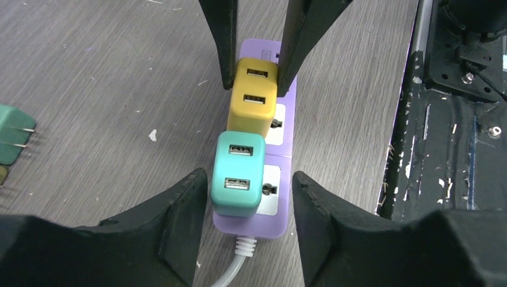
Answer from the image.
end effector lateral offset to the teal USB plug at (238, 170)	0.5 centimetres left
the white power strip at (268, 206) side relative to gripper (left/right)	right
the glossy yellow plug at (254, 88) lateral offset from jaws	0.3 centimetres right
Euclidean distance to the purple power strip at (261, 226) from fingertips	3.6 centimetres
approach-axis distance from the fingertips to the glossy yellow plug at (254, 88)	3.5 centimetres
viewer distance to the teal USB plug at (238, 170)	12.6 centimetres
